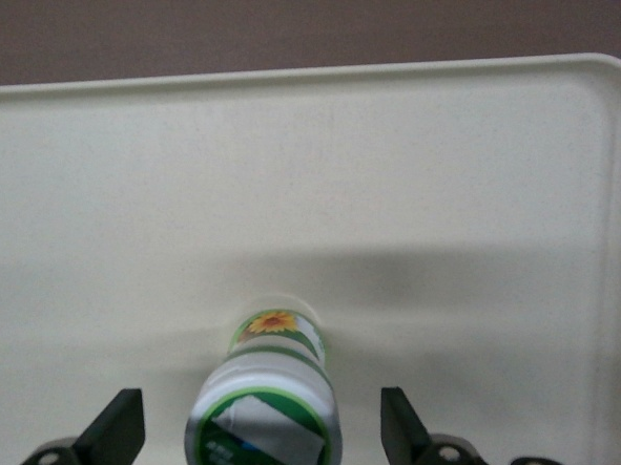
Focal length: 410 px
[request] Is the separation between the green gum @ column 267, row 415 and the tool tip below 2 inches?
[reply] Yes
